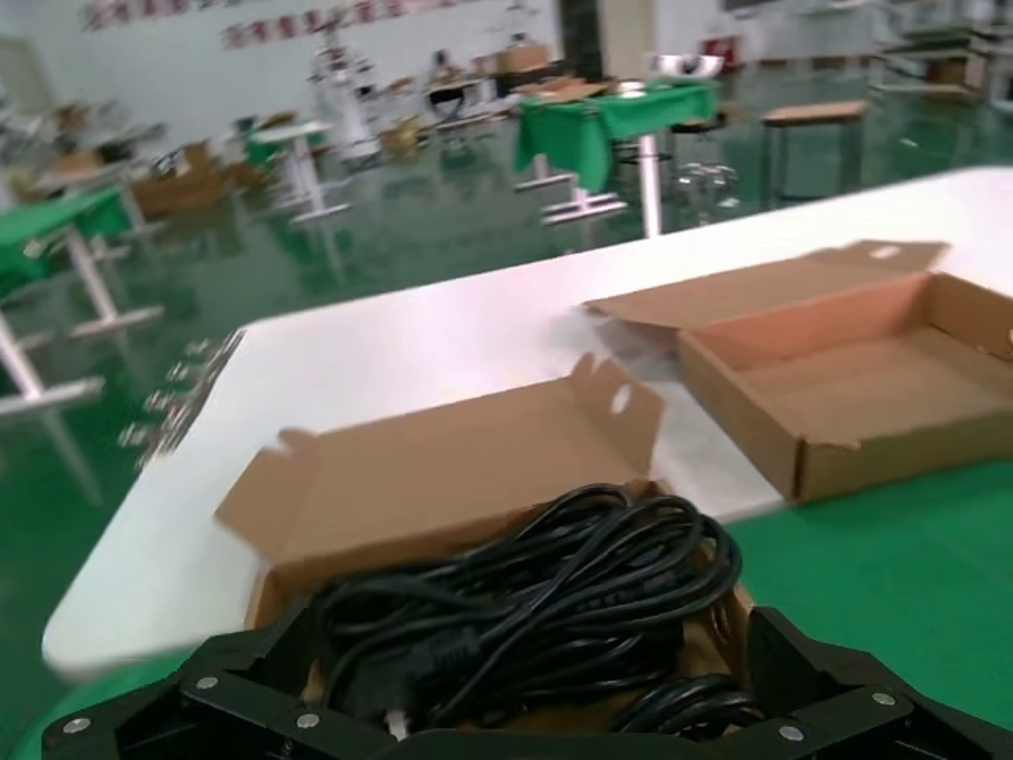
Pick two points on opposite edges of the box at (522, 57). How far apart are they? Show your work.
True size ≈ 38.3 cm
Opposite edges: (497, 63), (549, 52)
Size in pixels = √((549 − 497)² + (63 − 52)²) = 53 px
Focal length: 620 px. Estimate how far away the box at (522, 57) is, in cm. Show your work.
Distance = focal length × true size / size in pixels = 620 × 38.3 / 53 = 448.0 cm
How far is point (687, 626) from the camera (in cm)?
33.6
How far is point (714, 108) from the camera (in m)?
2.82
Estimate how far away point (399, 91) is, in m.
6.47
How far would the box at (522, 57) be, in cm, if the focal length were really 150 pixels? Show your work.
Distance = focal length × true size / size in pixels = 150 × 38.3 / 53 = 108.4 cm
